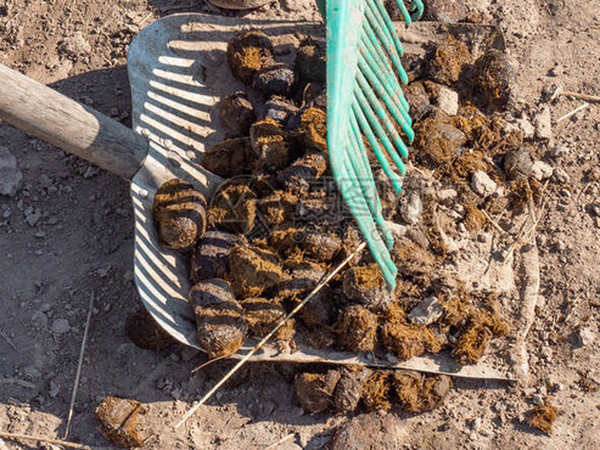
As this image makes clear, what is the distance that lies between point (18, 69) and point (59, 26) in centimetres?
24

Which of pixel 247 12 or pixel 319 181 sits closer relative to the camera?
pixel 319 181

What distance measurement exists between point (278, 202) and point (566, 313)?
100cm

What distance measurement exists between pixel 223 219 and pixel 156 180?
0.27 metres

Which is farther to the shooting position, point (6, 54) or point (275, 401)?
point (6, 54)

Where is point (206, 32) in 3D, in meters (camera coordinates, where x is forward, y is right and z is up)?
(3.09, -0.33, 0.68)

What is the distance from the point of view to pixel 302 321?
8.76 ft

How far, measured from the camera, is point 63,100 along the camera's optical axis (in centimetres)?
254

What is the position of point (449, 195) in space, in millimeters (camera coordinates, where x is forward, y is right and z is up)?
(2855, 489, 97)

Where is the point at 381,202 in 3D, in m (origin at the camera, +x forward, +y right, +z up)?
(2.76, 0.26, 0.07)

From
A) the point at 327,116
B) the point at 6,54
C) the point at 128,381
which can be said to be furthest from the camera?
the point at 6,54

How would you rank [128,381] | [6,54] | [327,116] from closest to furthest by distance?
[327,116]
[128,381]
[6,54]

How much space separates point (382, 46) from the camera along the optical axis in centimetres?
308

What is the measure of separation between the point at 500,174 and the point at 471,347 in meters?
0.67

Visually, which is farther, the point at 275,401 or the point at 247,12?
the point at 247,12

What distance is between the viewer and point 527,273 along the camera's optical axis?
284 centimetres

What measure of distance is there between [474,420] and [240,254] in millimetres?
867

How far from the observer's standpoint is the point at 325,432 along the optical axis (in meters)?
2.66

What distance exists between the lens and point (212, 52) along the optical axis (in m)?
3.09

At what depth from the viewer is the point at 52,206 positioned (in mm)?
3088

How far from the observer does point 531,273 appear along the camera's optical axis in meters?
2.84

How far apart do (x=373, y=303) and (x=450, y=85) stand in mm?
930

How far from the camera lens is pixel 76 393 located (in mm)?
2774
